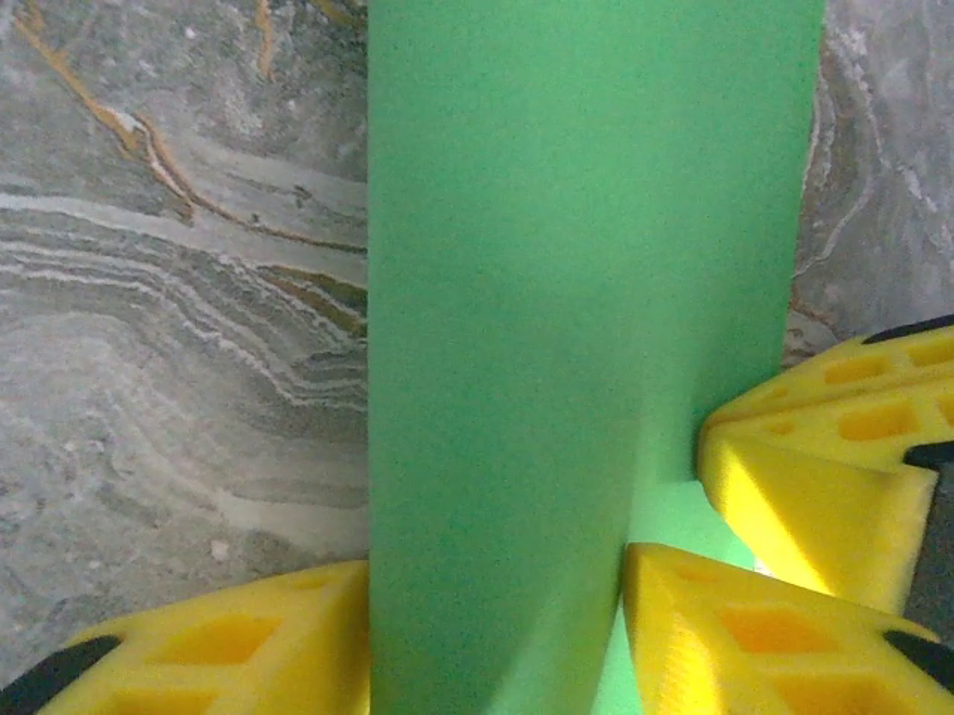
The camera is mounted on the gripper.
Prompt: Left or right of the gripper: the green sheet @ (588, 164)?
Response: right

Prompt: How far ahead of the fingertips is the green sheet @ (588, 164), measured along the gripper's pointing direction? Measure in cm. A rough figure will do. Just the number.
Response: 2

